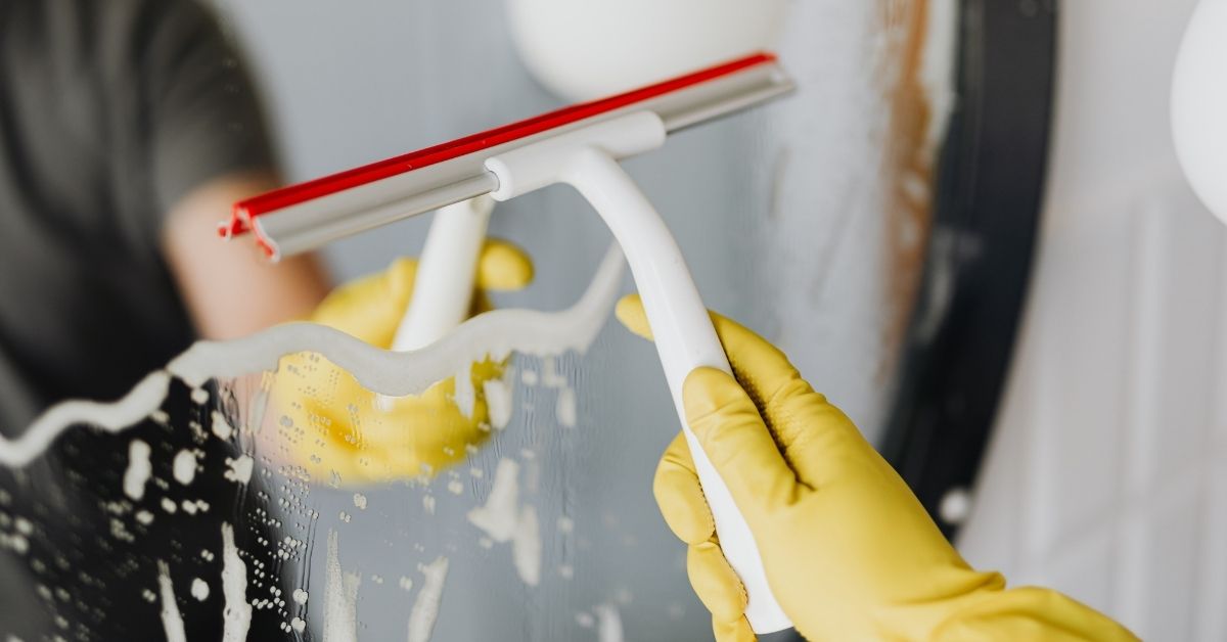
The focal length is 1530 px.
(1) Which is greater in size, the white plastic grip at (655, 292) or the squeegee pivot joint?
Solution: The white plastic grip.
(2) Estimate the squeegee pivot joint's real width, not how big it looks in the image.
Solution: 0.7 inches.
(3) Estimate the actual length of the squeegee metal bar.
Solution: 8.1 inches.
